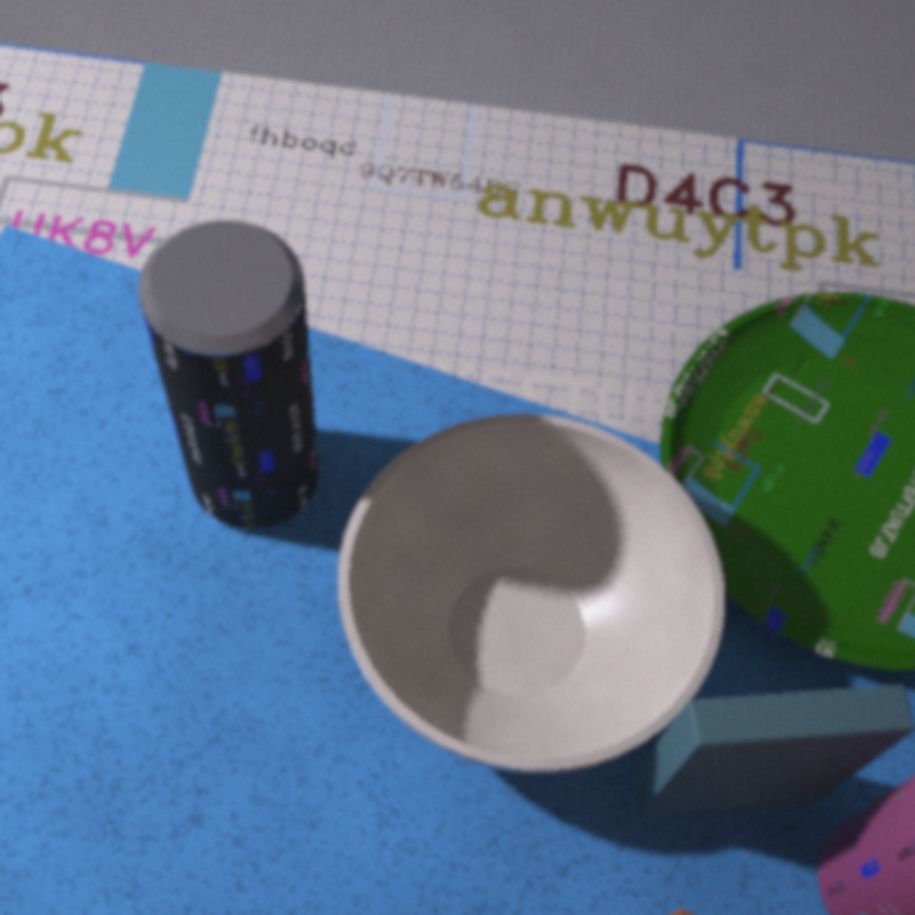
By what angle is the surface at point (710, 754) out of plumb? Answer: Around 1°.
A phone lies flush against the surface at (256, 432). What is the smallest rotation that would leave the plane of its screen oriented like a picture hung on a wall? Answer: Around 0°.
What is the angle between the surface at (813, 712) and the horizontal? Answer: Around 0°.
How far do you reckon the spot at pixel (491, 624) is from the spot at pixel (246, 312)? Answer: Around 16.7cm.
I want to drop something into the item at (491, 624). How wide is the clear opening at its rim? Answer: Around 13.2cm.
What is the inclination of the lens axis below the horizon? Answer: Around 60°.
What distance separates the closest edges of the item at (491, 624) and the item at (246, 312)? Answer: Around 3.0cm.
